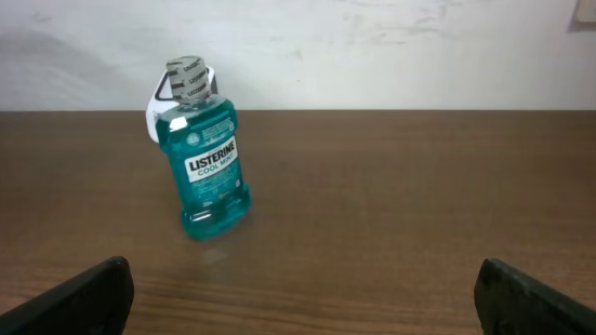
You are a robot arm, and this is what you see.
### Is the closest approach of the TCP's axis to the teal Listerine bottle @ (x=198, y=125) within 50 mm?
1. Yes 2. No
2.

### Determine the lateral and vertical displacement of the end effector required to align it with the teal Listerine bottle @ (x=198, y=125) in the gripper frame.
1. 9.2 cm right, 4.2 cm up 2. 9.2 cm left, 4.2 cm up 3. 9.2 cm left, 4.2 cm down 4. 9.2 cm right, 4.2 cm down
3.

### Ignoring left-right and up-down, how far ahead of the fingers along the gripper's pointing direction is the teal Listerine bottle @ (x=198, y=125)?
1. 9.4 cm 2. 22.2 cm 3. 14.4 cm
2.

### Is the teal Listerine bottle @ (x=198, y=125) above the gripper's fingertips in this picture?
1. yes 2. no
1.

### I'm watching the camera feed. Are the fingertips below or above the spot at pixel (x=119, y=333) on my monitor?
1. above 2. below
1.

